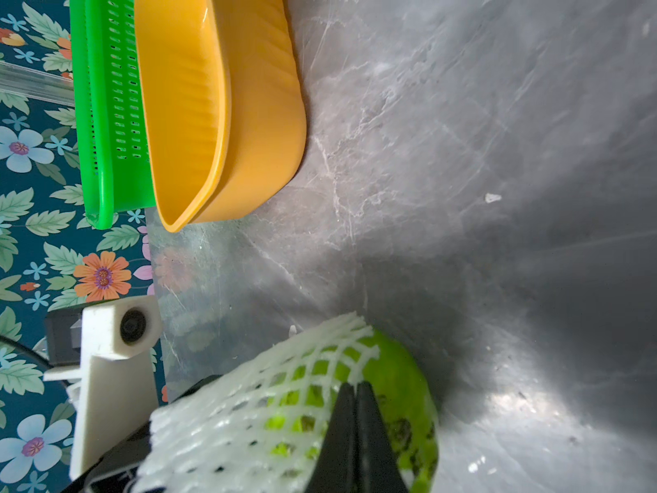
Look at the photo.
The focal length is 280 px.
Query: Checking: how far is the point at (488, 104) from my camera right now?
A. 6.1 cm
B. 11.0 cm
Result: B
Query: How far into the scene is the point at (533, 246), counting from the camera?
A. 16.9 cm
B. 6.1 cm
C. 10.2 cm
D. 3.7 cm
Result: C
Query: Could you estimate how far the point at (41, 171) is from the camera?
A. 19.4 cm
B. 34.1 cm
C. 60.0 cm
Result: C
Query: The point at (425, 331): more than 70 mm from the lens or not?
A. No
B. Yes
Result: B
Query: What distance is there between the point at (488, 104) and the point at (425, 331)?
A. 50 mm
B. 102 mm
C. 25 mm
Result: B
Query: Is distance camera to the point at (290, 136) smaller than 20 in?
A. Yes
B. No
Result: A
